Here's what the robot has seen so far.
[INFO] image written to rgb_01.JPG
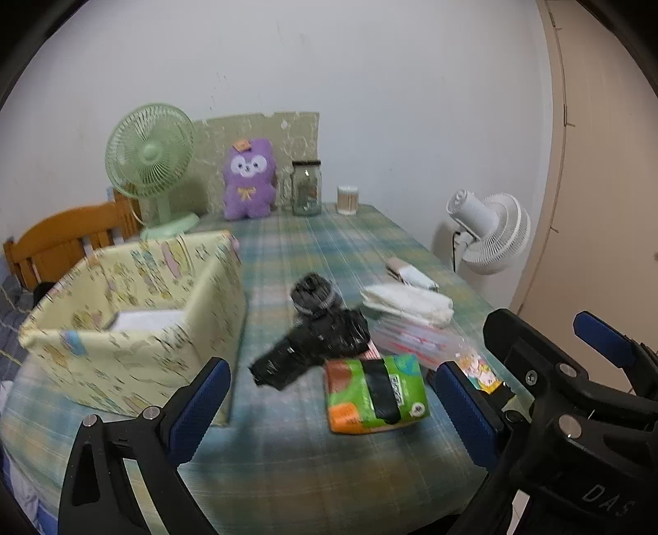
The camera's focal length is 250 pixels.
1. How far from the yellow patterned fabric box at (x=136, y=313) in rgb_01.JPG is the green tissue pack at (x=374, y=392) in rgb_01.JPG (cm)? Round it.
about 29 cm
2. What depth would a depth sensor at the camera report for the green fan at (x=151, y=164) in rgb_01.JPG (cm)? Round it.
about 38 cm
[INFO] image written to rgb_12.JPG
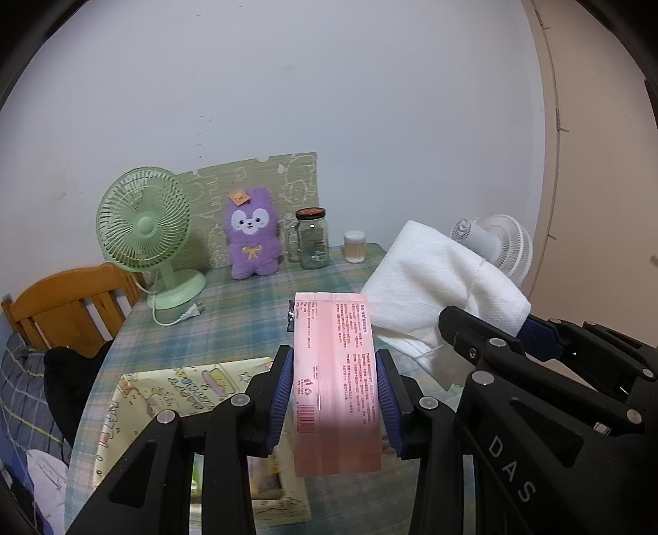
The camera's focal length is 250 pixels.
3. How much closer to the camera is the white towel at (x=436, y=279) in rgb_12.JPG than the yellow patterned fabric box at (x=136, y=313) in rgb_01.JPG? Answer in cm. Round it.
13 cm
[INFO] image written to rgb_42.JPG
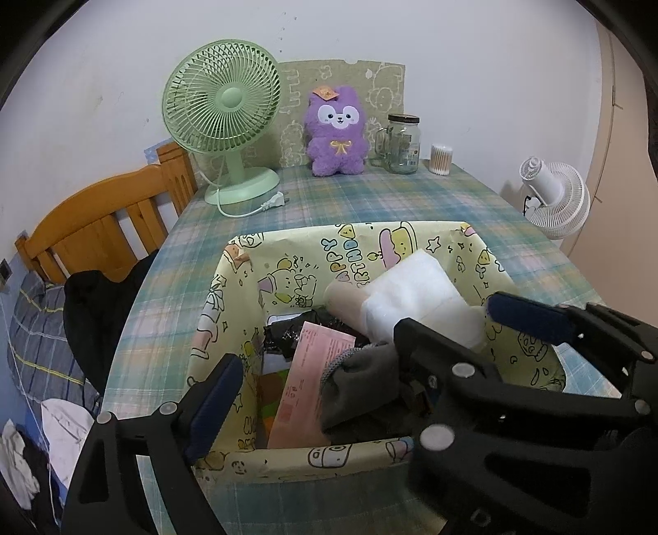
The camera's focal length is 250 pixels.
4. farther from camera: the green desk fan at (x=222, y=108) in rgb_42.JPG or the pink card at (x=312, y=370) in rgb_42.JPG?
the green desk fan
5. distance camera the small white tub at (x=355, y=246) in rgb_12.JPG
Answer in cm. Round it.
about 62 cm
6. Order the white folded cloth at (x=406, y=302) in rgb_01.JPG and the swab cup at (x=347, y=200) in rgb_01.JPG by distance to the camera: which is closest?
the white folded cloth
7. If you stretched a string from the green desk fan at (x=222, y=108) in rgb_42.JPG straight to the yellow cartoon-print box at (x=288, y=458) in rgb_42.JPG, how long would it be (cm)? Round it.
about 43 cm
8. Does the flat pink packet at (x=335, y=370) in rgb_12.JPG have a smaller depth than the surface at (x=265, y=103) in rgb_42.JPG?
yes
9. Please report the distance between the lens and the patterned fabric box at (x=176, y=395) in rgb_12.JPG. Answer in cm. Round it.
about 23 cm
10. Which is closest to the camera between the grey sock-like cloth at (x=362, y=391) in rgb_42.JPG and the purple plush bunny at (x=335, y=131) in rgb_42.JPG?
the grey sock-like cloth
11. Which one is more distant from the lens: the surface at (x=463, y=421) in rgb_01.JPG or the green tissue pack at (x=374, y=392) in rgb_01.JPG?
the green tissue pack at (x=374, y=392) in rgb_01.JPG
